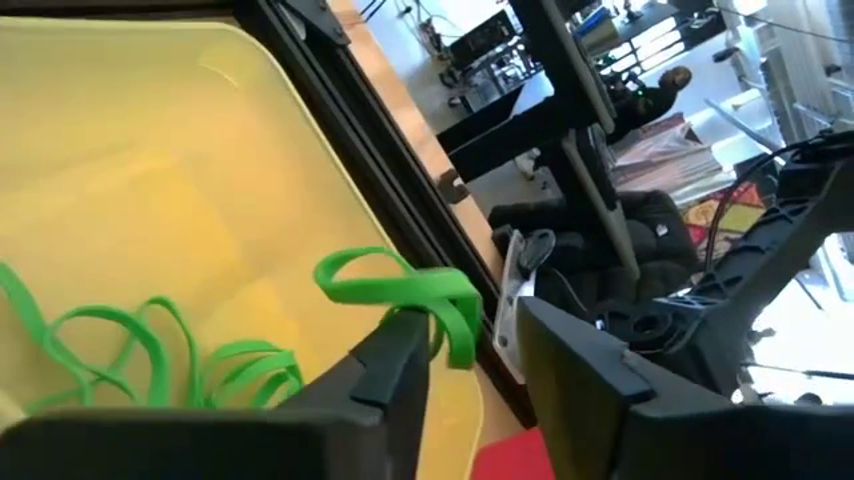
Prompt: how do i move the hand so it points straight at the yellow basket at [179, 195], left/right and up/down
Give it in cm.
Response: 11.7 left; 1.3 up

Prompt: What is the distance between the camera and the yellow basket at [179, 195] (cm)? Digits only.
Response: 18.2

